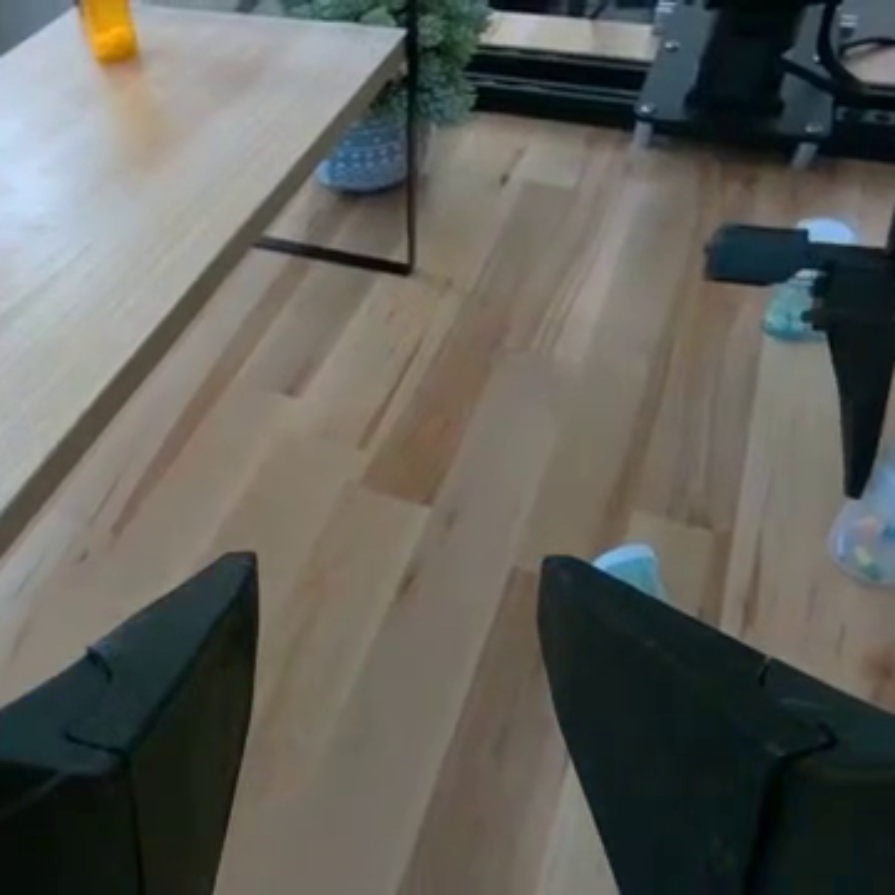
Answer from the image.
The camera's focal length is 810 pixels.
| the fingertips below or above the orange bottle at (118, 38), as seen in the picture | below |
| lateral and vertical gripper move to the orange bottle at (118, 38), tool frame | left 0.12m, then up 0.11m |
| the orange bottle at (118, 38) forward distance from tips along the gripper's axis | 0.34m |
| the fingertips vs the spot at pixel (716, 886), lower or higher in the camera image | higher |
